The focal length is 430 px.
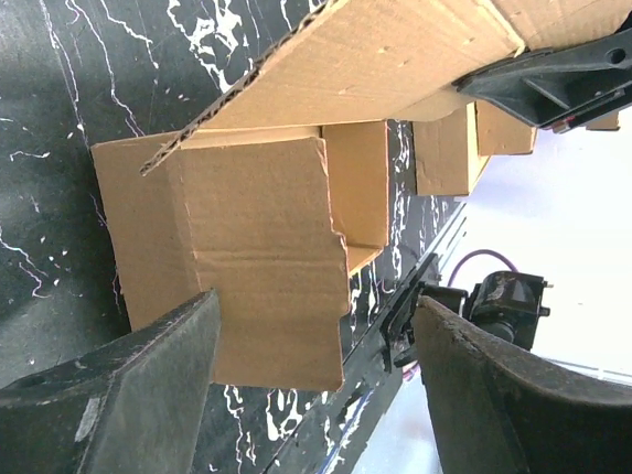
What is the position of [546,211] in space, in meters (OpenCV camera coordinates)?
(0.381, -0.043, 0.709)

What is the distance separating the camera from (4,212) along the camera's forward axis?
144 mm

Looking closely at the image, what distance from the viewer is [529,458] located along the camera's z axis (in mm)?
64

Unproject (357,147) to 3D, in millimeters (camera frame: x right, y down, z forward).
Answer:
(29, -62, 299)

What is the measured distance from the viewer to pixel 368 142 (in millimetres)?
296

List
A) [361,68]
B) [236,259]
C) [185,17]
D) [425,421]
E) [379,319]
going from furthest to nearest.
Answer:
[425,421] → [379,319] → [185,17] → [361,68] → [236,259]

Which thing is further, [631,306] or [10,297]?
[631,306]

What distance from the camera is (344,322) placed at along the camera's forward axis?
15.00 inches

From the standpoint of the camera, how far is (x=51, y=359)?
0.527ft

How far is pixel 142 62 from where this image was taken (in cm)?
18.6

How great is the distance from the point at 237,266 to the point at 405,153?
1.253ft

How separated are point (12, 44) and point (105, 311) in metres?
0.101

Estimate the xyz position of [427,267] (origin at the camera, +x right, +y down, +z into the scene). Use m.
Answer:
(0.151, 0.041, 0.586)

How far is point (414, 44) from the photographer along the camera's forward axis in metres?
0.159

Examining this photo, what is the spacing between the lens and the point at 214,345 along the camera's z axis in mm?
141

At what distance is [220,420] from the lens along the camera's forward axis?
0.246 meters

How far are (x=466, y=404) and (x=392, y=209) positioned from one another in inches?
14.94

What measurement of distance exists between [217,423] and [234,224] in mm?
159

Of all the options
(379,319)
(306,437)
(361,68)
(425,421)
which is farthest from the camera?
(425,421)

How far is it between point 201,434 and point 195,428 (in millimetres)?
128

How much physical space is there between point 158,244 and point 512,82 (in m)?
0.217

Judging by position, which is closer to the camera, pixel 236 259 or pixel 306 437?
pixel 236 259

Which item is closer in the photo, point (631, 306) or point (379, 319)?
point (379, 319)
